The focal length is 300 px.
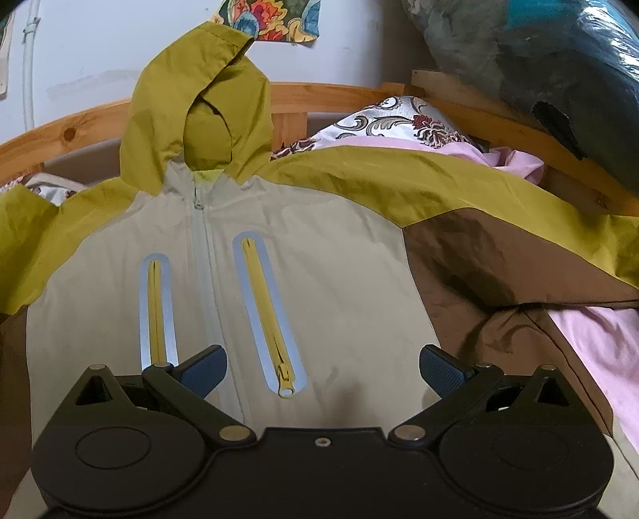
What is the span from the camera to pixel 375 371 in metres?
0.22

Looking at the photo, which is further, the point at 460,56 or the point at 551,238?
the point at 460,56

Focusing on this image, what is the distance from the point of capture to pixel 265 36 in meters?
0.41

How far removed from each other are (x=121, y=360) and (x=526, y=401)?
0.834ft

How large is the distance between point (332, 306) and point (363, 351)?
0.163 feet

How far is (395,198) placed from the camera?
0.997ft

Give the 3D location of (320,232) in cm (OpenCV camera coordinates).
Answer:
(-0.2, -4.4, 30.7)

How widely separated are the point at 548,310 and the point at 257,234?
1.023 ft

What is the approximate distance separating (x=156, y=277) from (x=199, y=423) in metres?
0.23

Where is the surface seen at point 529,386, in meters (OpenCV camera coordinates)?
(0.062, 0.034, 0.070)

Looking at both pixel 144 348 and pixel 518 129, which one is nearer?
pixel 144 348

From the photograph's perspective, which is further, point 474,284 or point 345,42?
point 345,42

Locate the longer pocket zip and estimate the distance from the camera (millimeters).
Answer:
[271, 315], 247 millimeters

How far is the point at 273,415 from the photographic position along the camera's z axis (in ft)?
0.62

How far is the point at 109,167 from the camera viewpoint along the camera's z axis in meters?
0.35

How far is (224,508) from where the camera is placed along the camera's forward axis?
0.122 feet

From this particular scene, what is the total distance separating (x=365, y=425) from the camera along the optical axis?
187 millimetres

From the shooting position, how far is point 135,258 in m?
0.25

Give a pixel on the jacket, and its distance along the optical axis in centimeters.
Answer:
[319,255], 29.0 centimeters
